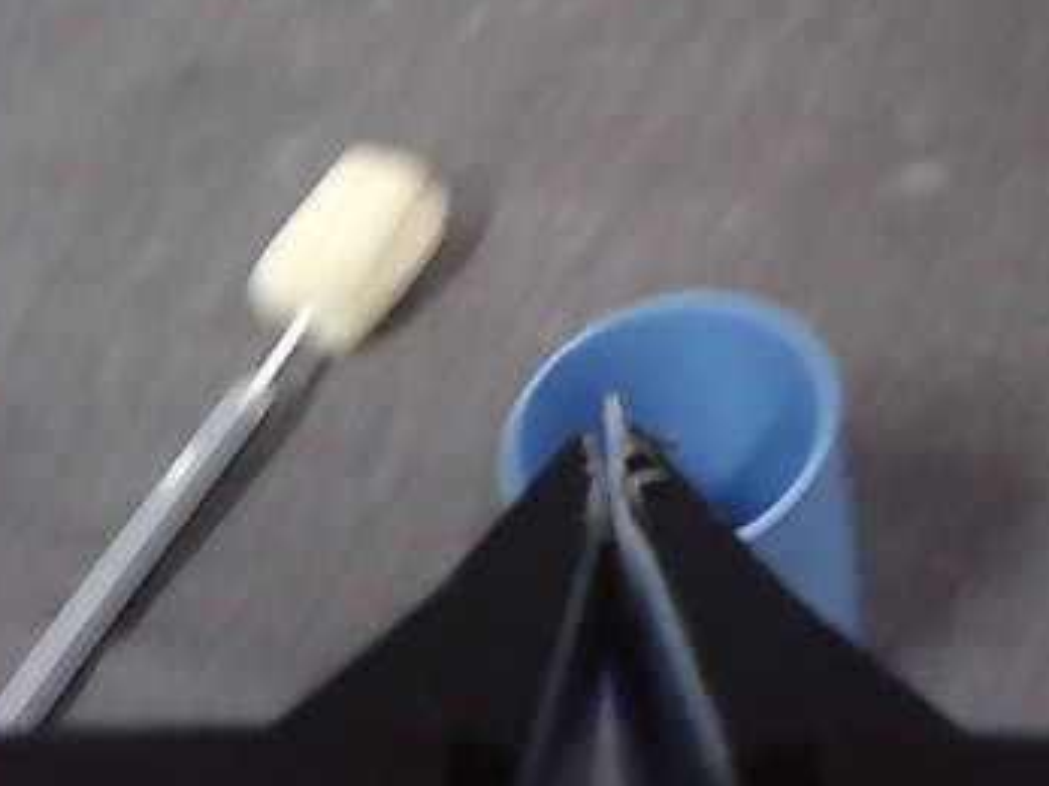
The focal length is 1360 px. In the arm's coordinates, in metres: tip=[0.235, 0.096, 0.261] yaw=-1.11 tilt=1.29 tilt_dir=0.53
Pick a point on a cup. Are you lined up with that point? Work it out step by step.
Cup: pixel (684, 433)
Spot straight below the gripper: below the image
Gap right in the image ≈ -0.022 m
Gap up in the image ≈ 0.173 m
Image right, in the arm's axes = (cos(yaw), sin(yaw)) = (cos(-1.11), sin(-1.11)) = (0.445, -0.896)
Image up, in the arm's axes = (-sin(yaw), cos(yaw)) = (0.896, 0.445)
Move = gap right * image right + gap up * image up = -0.022 * (0.445, -0.896) + 0.173 * (0.896, 0.445) = (0.145, 0.097) m
Target = tip + move = (0.235, 0.096) + (0.145, 0.097) = (0.380, 0.193) m
Distance to move = sqrt(0.145^2 + 0.097^2) = 0.174 m
Lined up (within 0.02 m)? 0.174 >= 0.02, so no
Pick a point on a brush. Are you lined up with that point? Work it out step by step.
Brush: pixel (240, 409)
Spot straight below the gripper: below the image
Gap right in the image ≈ -0.206 m
Gap up in the image ≈ 0.278 m
Image right, in the arm's axes = (cos(yaw), sin(yaw)) = (cos(-1.11), sin(-1.11)) = (0.445, -0.896)
Image up, in the arm's axes = (-sin(yaw), cos(yaw)) = (0.896, 0.445)
Move = gap right * image right + gap up * image up = -0.206 * (0.445, -0.896) + 0.278 * (0.896, 0.445) = (0.157, 0.308) m
Target = tip + move = (0.235, 0.096) + (0.157, 0.308) = (0.392, 0.404) m
Distance to move = sqrt(0.157^2 + 0.308^2) = 0.346 m
Lined up (within 0.02 m)? 0.346 >= 0.02, so no
